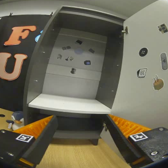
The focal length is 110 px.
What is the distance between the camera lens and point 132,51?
357 millimetres

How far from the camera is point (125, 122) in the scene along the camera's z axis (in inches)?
4.61

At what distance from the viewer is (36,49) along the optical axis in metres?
0.330

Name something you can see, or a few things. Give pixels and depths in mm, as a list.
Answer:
- sticker-covered door [163, 88]: 203 mm
- cabinet [70, 104]: 537 mm

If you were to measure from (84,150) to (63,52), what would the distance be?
2.439ft

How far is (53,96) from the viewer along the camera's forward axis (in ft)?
2.156

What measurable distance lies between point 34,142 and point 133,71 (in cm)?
37.9

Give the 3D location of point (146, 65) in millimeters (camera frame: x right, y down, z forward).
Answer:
(201, -64, 279)

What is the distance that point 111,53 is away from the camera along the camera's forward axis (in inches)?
23.96

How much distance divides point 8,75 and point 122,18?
3.440 feet

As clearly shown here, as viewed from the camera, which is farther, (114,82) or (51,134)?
(114,82)

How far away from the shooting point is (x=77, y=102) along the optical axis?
2.017 feet

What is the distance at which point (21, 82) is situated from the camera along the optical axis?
795 mm

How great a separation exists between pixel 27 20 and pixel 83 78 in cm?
90.9

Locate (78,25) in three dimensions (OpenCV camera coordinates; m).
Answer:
(-0.033, -0.447, 0.577)

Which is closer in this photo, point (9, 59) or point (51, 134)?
point (51, 134)

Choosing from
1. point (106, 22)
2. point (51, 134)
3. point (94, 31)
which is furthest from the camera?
point (94, 31)

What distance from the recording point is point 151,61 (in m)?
0.252
